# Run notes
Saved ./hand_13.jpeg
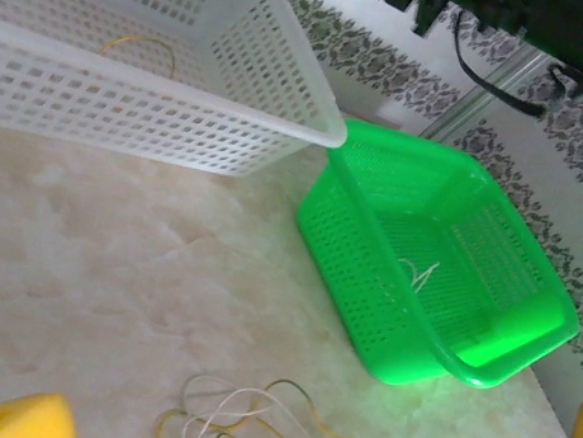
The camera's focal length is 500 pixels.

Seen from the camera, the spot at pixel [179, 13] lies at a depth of 53.1 centimeters.
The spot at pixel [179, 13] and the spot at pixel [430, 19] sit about 30.4 centimeters from each other.
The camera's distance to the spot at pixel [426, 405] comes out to 45.9 centimeters.
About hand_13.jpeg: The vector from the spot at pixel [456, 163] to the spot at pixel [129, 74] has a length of 46.0 centimeters.
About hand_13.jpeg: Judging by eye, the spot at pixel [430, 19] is 32.4 centimeters from the camera.
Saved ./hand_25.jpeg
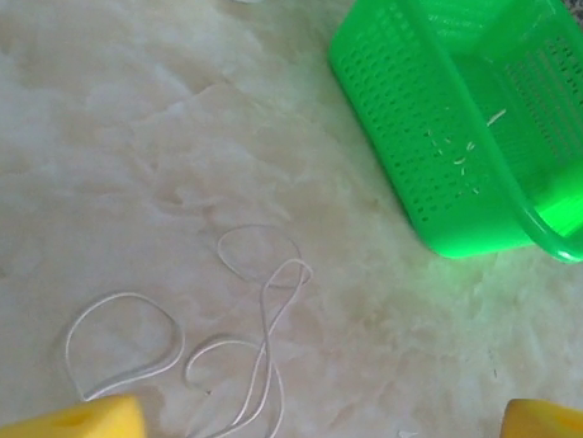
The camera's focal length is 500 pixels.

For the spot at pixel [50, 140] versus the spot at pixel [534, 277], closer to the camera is the spot at pixel [50, 140].
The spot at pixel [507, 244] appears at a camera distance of 31.3 centimeters.
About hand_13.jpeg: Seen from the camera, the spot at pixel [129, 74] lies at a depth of 28.5 centimeters.
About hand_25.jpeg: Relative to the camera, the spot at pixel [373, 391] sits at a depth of 27.7 centimeters.
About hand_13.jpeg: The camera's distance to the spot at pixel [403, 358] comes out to 39.0 centimeters.
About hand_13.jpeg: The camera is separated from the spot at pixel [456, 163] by 63.2 centimeters.
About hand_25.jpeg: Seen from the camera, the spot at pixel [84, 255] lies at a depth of 21.6 centimeters.
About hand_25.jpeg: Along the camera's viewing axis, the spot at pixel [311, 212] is 31.0 centimeters out.
